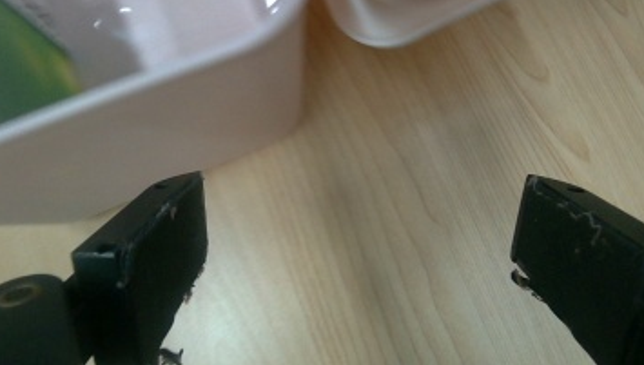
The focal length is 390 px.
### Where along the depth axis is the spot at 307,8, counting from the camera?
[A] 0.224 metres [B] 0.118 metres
A

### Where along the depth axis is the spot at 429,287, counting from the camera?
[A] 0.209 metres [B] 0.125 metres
A

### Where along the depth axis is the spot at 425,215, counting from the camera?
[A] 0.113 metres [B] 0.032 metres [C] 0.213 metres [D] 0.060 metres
C

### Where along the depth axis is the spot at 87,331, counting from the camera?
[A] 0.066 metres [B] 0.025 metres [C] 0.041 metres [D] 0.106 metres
A

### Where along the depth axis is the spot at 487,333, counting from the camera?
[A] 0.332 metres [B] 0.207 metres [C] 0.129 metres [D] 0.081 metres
B

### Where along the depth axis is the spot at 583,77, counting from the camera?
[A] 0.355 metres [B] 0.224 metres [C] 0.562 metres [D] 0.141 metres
B

